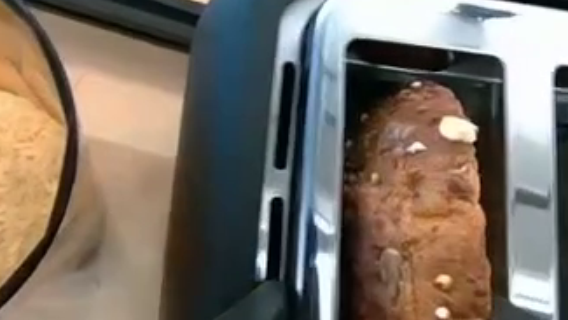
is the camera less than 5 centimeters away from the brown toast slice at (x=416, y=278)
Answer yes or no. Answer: no
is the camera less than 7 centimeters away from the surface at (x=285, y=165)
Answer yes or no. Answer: no
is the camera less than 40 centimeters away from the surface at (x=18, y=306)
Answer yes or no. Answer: yes
